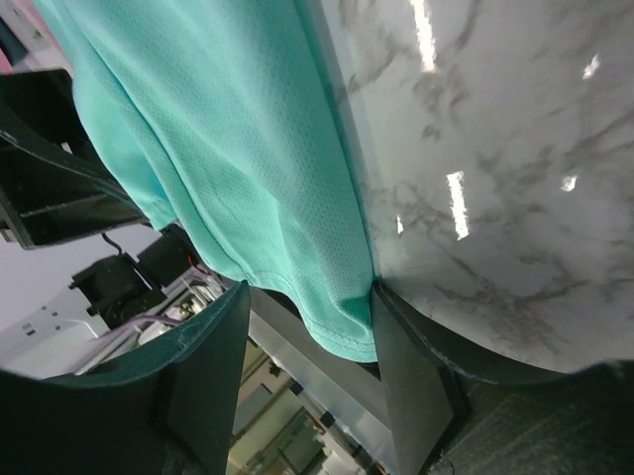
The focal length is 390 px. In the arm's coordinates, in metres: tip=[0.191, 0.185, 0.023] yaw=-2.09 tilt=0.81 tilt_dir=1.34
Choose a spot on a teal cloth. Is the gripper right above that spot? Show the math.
Teal cloth: at (203, 109)
Where the gripper would land: (310, 292)
Offset right in the image ≈ -0.049 m
Offset up in the image ≈ 0.056 m
Image right, in the arm's axes = (cos(yaw), sin(yaw)) = (cos(-2.09), sin(-2.09)) = (-0.496, -0.868)
Image up, in the arm's axes = (-sin(yaw), cos(yaw)) = (0.868, -0.496)
Move = offset right × image right + offset up × image up = -0.049 × (-0.496, -0.868) + 0.056 × (0.868, -0.496) = (0.073, 0.015) m
Target = tip + move = (0.191, 0.185) + (0.073, 0.015) = (0.264, 0.200) m
Length of the move = √(0.073² + 0.015²) = 0.075 m
Lined up (within 0.02 m)? 0.075 ≥ 0.02, so no
